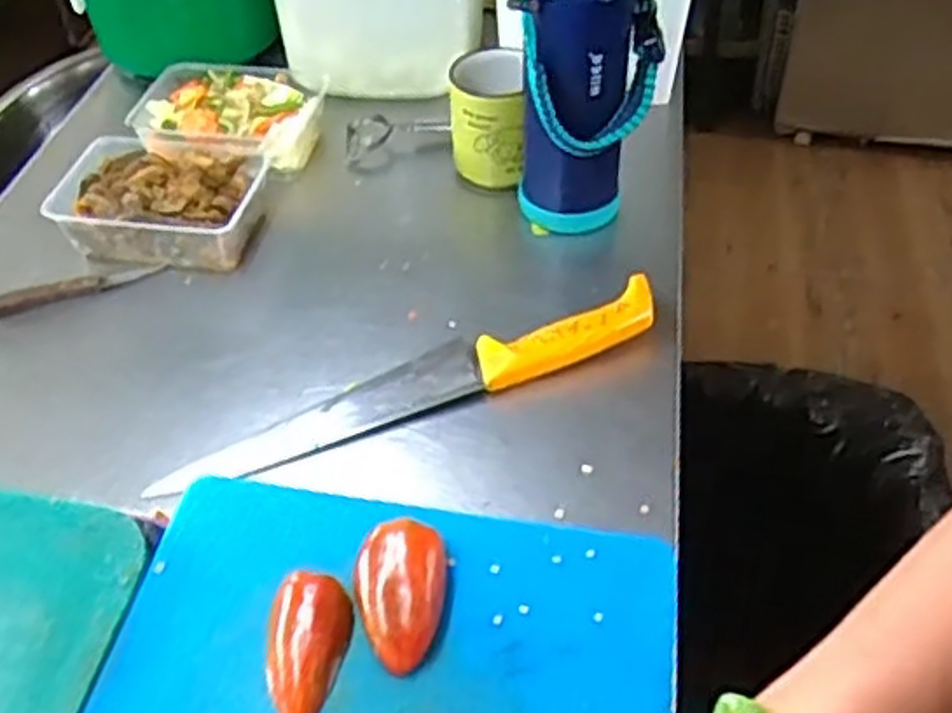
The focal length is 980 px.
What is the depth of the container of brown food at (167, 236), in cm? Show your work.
Edge pixels: (48, 195), (258, 227)
Physical span ≈ 18.3 cm
Apparent span = √((258 − 48)² + (227 − 195)²) = 212 px
Depth = focal length × physical span / apparent span = 980 × 18.3 / 212 = 84.6 cm
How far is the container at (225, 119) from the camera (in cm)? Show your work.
Edge pixels: (136, 104), (319, 139)
Physical span ≈ 17.8 cm
Apparent span = √((319 − 136)² + (139 − 104)²) = 186 px
Depth = focal length × physical span / apparent span = 980 × 17.8 / 186 = 93.8 cm
